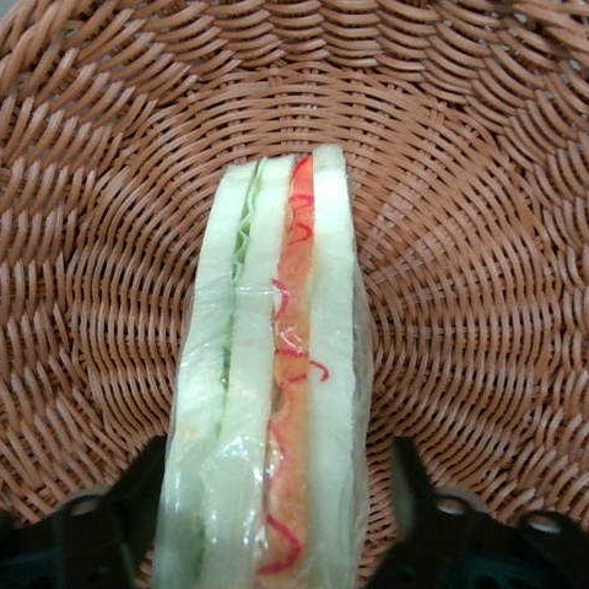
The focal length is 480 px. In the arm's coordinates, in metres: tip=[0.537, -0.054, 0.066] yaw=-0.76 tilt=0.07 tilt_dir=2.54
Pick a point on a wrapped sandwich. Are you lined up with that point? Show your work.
Wrapped sandwich: at (275, 356)
Going straight down, the gripper lands at: (285, 453)
Gap right in the picture ~ 0.002 m
Gap up in the picture ~ 0.043 m
Picture right, in the arm's axes = (cos(yaw), sin(yaw)) = (cos(-0.76), sin(-0.76)) = (0.725, -0.689)
Picture up, in the arm's axes = (-sin(yaw), cos(yaw)) = (0.689, 0.725)
Move = gap right * picture right + gap up * picture up = 0.002 * (0.725, -0.689) + 0.043 * (0.689, 0.725) = (0.031, 0.030) m
Target = tip + move = (0.537, -0.054) + (0.031, 0.030) = (0.568, -0.024) m
Distance to move = sqrt(0.031**2 + 0.030**2) = 0.043 m
Lined up (within 0.02 m)? 0.043 >= 0.02, so no
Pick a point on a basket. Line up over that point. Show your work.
Basket: at (514, 246)
Going straight down, the gripper lands at: (285, 453)
Gap right in the picture ~ 0.088 m
Gap up in the picture ~ 0.067 m
Picture right, in the arm's axes = (cos(yaw), sin(yaw)) = (cos(-0.76), sin(-0.76)) = (0.725, -0.689)
Picture up, in the arm's axes = (-sin(yaw), cos(yaw)) = (0.689, 0.725)
Move = gap right * picture right + gap up * picture up = 0.088 * (0.725, -0.689) + 0.067 * (0.689, 0.725) = (0.110, -0.012) m
Target = tip + move = (0.537, -0.054) + (0.110, -0.012) = (0.647, -0.066) m
Distance to move = sqrt(0.110**2 + (-0.012)**2) = 0.111 m
Lined up already (within 0.02 m)? 0.111 >= 0.02, so no
